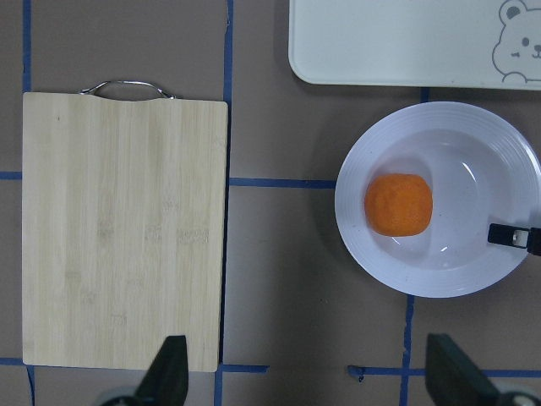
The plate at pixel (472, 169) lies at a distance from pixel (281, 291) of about 280 millimetres.
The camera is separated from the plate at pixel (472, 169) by 480 millimetres.
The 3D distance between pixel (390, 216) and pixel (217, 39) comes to 292 millimetres.
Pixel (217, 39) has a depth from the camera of 467 millimetres.
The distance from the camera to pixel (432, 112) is 449 millimetres.
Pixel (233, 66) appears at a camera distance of 470 millimetres.
